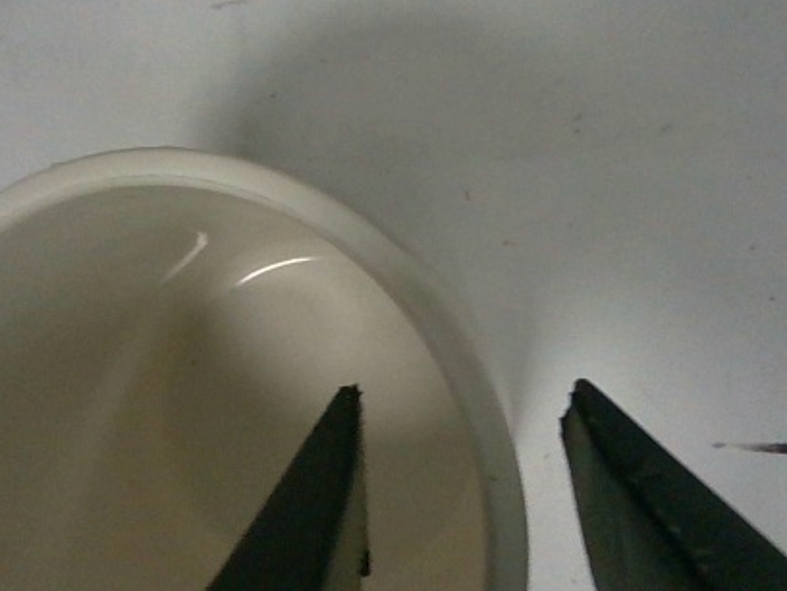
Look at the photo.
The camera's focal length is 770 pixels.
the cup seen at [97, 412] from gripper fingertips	8.5 cm
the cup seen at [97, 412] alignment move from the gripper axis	6.3 cm to the left, 4.1 cm down
